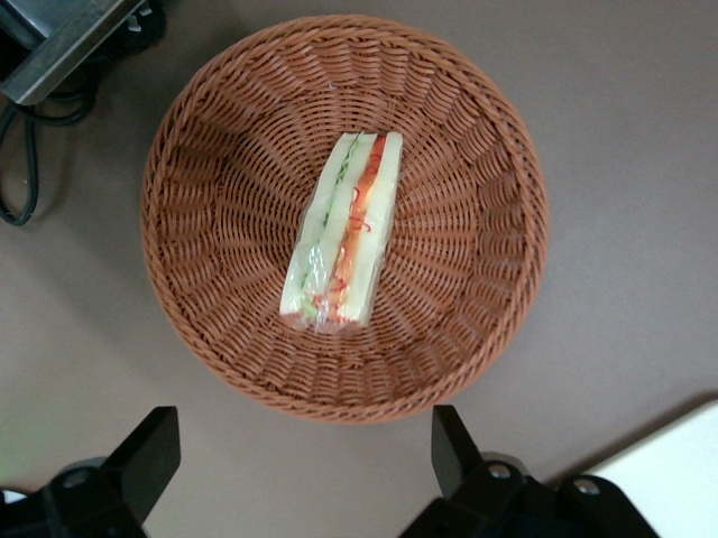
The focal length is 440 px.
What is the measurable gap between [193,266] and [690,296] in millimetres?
403

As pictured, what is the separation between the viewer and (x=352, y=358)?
0.375 meters

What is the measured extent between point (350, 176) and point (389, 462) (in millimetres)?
277

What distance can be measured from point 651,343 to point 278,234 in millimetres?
323

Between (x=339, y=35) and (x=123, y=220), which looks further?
(x=123, y=220)

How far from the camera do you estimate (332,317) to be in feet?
0.792

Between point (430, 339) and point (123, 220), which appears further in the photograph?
point (123, 220)

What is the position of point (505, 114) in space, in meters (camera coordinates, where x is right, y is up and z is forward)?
(0.093, 0.104, 0.282)

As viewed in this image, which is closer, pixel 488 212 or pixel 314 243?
pixel 314 243

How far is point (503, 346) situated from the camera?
315 millimetres

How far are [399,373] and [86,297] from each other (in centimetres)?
30.0

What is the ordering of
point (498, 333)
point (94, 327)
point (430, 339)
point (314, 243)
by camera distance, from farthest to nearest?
point (94, 327), point (430, 339), point (498, 333), point (314, 243)

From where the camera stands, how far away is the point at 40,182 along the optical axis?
383 mm

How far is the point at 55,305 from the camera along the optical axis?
0.412 metres

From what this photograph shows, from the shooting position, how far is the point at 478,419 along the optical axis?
39.5cm

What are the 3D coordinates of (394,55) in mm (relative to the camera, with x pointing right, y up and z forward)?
(21, 146, 288)

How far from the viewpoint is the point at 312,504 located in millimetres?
435

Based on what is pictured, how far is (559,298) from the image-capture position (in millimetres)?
361

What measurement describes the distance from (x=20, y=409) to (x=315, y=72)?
44.6 cm

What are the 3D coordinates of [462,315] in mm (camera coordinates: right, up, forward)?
(80, -32, 346)

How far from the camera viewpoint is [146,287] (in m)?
0.397

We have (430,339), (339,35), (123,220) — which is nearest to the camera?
(339,35)

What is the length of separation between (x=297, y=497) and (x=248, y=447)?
0.071m
